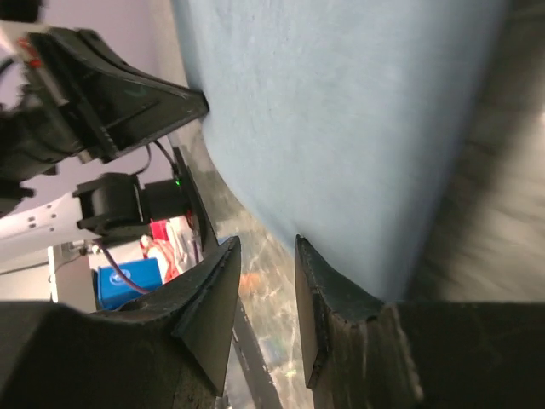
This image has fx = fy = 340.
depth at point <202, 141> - 34.5cm.
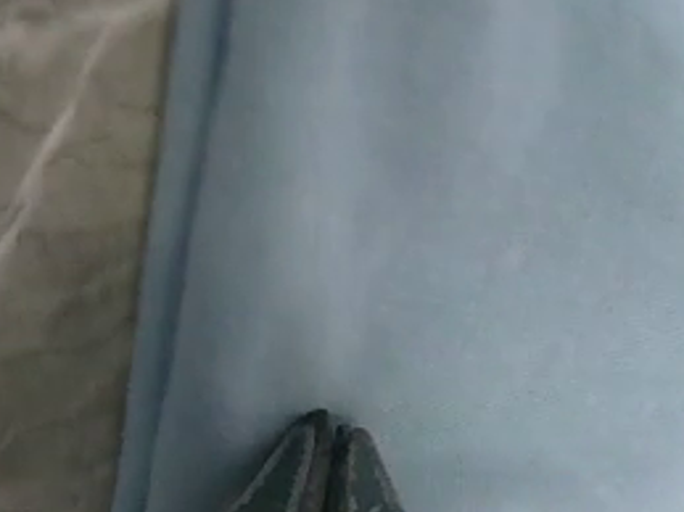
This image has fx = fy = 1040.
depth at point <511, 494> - 17.8cm.
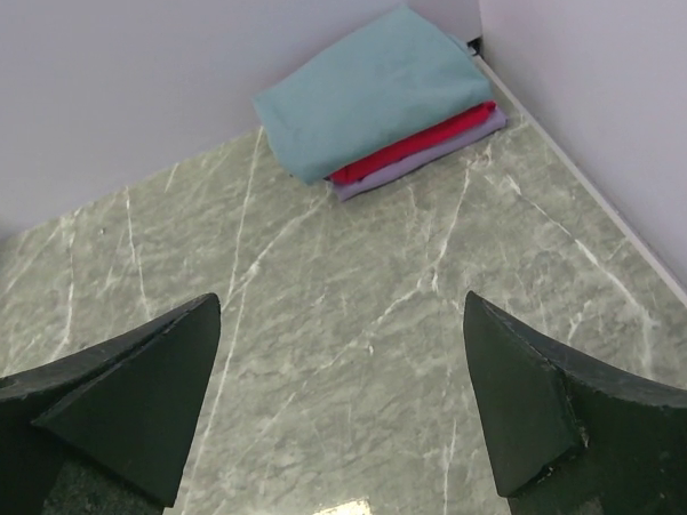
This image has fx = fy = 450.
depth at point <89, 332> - 56.5cm.
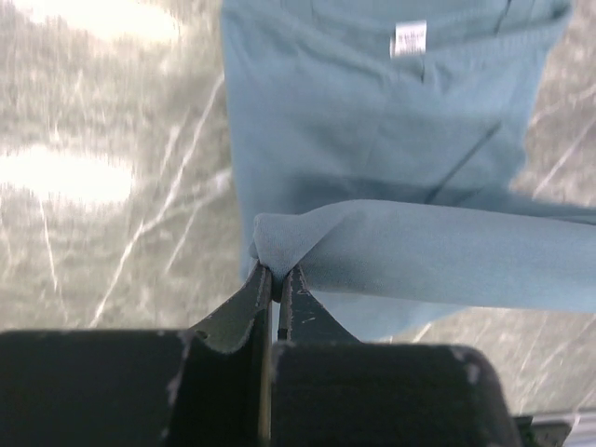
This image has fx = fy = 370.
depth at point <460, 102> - 27.9cm.
